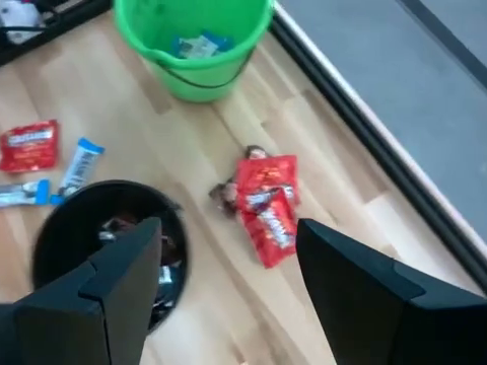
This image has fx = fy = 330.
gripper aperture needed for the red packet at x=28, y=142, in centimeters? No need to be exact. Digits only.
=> 8
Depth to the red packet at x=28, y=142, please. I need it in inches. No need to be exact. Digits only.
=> 18
